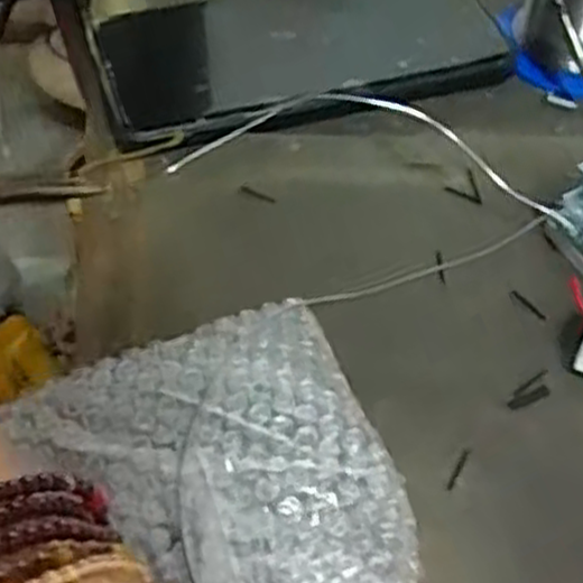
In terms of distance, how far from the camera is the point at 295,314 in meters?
0.28

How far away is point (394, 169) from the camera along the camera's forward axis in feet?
1.09

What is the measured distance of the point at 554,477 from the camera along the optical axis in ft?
0.85

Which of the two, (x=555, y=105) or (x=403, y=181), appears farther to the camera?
(x=555, y=105)

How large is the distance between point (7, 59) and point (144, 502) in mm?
1059

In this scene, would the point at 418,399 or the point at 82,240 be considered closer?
the point at 418,399

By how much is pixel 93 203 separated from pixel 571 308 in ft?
0.55

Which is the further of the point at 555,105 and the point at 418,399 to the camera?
the point at 555,105

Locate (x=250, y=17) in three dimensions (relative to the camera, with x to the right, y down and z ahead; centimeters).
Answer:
(-1.8, -12.2, 39.4)

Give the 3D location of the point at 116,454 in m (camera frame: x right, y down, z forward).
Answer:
(-0.045, 0.042, 0.233)

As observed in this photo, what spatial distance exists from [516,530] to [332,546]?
0.06 metres

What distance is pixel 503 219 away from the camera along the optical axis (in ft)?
1.05

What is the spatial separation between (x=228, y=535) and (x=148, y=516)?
2.0cm

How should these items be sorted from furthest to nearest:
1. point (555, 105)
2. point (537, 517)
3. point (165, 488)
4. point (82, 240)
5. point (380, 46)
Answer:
point (380, 46) > point (555, 105) > point (82, 240) > point (537, 517) > point (165, 488)

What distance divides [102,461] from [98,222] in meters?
0.11

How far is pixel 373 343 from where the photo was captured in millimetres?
282

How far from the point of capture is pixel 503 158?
13.63 inches

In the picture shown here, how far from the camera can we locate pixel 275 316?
27.5 centimetres

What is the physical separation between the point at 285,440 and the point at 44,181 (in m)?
0.94

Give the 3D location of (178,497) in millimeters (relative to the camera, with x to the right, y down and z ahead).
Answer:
(-28, 52, 228)

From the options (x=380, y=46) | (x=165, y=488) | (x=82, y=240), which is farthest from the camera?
(x=380, y=46)

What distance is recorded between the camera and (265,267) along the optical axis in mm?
308

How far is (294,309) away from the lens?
0.28m
